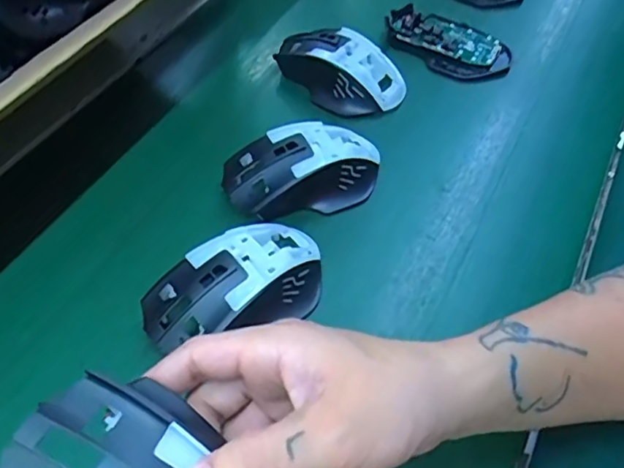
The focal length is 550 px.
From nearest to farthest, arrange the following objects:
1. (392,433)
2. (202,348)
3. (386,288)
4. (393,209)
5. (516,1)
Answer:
1. (392,433)
2. (202,348)
3. (386,288)
4. (393,209)
5. (516,1)

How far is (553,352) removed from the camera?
0.24 metres

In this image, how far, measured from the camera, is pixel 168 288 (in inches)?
13.03

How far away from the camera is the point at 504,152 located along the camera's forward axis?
43.1 centimetres

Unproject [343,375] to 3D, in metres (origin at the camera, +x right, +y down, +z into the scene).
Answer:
(0.012, 0.054, 0.213)

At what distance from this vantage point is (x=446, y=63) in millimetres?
488

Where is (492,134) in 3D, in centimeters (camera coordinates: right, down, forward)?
(14.5, -7.9, 44.4)

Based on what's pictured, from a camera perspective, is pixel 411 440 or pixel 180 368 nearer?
pixel 411 440

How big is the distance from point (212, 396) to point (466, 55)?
38.2 centimetres

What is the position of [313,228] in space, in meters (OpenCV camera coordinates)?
(0.001, -0.004, 0.380)

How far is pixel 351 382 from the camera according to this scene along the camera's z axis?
0.21 metres

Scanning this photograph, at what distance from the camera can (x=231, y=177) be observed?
0.39 m

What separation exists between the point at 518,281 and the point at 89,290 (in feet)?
0.90

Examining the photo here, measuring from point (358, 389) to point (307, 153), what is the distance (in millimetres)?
206

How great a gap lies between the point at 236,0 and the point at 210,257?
0.38 m

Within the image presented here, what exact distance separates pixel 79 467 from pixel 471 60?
0.44m

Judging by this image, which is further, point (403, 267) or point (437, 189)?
point (437, 189)

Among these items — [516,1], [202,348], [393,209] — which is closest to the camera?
[202,348]

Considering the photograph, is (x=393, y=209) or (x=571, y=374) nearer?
(x=571, y=374)

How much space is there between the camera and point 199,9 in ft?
1.86

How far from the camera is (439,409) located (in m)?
0.22

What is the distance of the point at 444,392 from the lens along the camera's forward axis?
21.8 cm

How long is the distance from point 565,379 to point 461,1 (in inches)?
16.91
